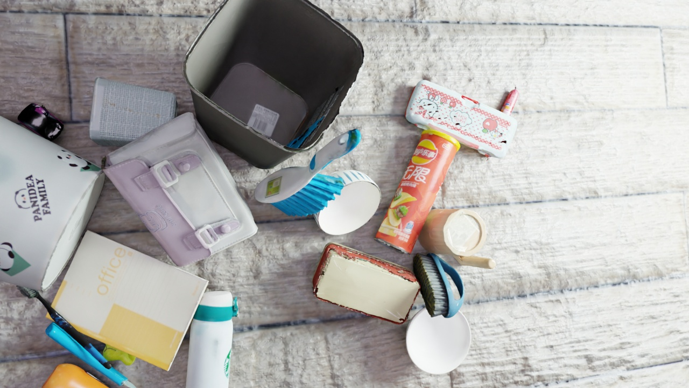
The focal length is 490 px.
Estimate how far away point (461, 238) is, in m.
0.816
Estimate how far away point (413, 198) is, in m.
0.825
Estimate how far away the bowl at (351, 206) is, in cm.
82.1
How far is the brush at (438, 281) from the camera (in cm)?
83.3
